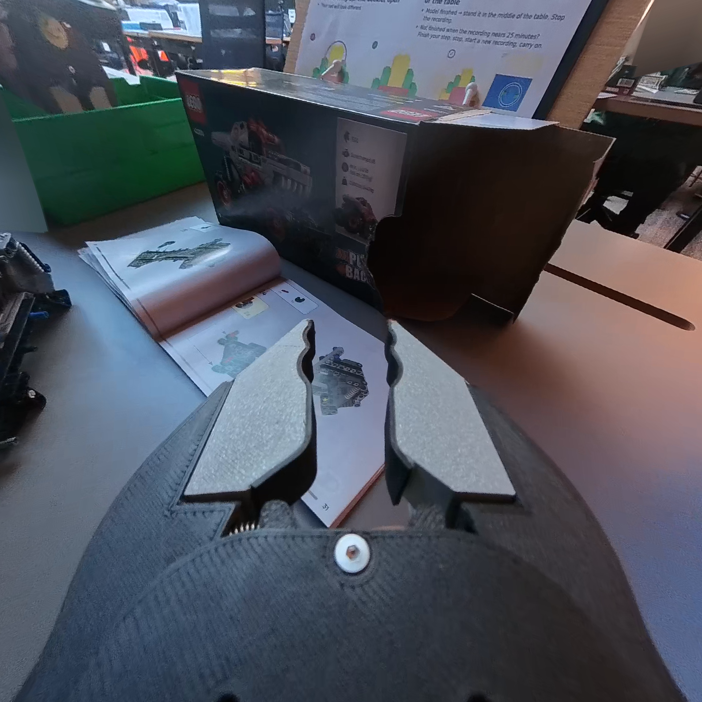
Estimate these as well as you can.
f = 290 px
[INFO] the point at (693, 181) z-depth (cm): 263.3
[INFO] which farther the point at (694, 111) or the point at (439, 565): point at (694, 111)
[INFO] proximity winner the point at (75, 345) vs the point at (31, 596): point at (31, 596)
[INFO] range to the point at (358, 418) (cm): 19.7
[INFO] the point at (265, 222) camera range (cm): 30.7
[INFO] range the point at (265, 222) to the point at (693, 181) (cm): 415.2
